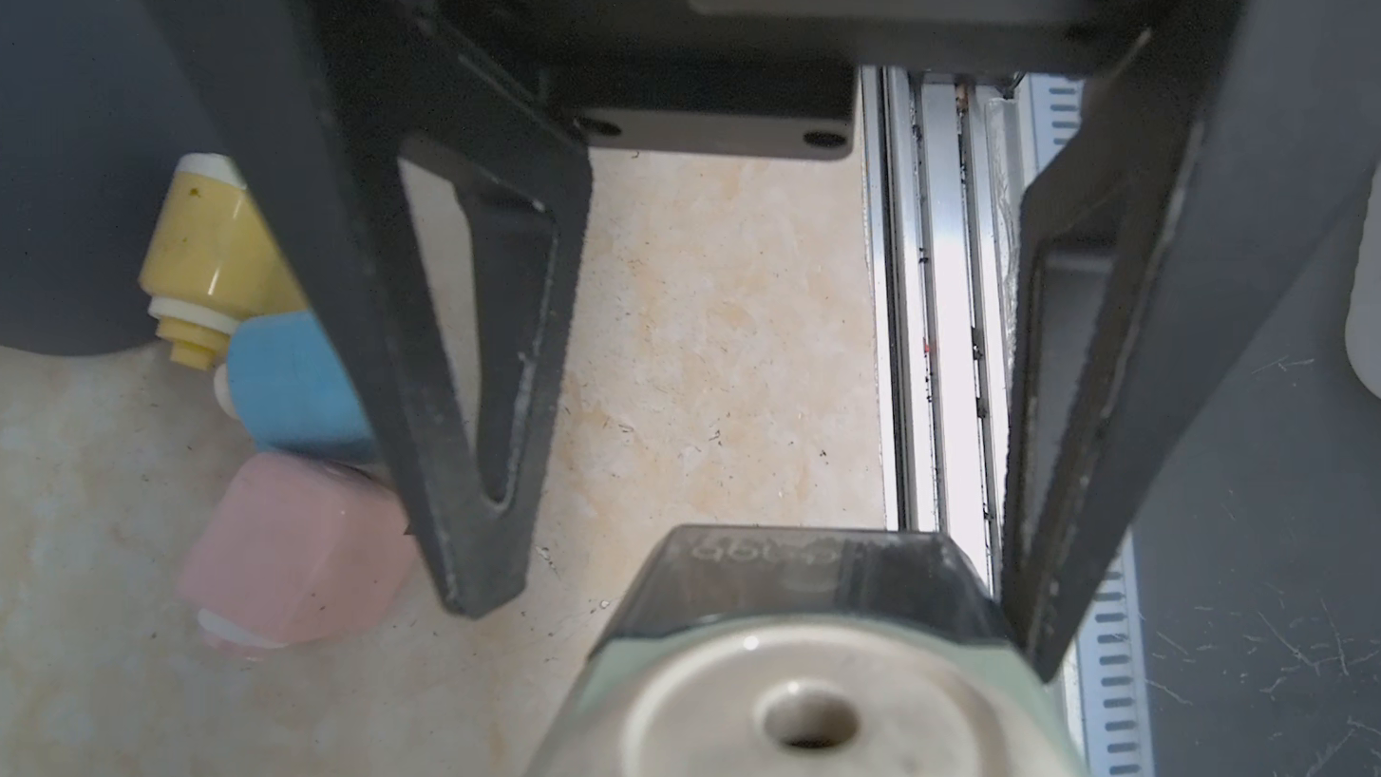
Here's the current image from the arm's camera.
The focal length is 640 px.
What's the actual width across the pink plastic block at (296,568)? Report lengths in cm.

8.4cm

